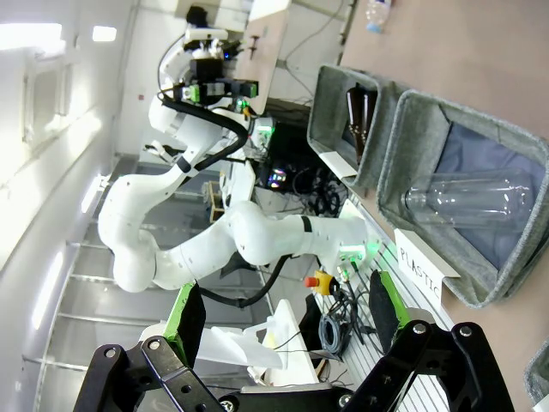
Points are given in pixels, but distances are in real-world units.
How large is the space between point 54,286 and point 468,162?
3654 millimetres

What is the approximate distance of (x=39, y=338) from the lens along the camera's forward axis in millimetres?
2284

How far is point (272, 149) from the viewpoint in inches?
75.78

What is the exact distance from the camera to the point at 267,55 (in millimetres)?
1742

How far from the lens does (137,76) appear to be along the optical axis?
15.397ft

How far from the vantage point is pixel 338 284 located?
99.8 centimetres

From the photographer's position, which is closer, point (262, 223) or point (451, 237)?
point (451, 237)

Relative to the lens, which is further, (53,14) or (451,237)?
(53,14)

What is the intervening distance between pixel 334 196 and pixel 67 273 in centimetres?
299.4

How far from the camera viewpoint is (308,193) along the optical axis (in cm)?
265.0

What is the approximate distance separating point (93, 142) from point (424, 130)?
452.6cm

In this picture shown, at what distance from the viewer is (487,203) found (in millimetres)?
396

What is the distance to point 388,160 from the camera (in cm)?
49.9

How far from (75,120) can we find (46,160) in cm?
81.6

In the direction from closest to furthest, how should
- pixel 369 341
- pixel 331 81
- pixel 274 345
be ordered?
pixel 331 81
pixel 369 341
pixel 274 345

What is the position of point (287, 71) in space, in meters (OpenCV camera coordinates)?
(0.074, -0.811, 1.681)

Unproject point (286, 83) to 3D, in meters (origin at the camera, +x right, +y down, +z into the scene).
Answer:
(0.065, -0.754, 1.729)

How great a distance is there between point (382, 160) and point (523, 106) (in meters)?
0.299

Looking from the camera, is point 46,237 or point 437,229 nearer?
point 437,229

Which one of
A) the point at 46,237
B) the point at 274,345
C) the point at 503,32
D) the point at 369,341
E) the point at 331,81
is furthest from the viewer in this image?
the point at 46,237

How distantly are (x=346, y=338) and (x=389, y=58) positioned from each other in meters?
0.806

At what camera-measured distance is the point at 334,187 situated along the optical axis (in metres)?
2.586

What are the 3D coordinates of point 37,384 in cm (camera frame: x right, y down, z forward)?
(-220.7, 160.1, 196.3)
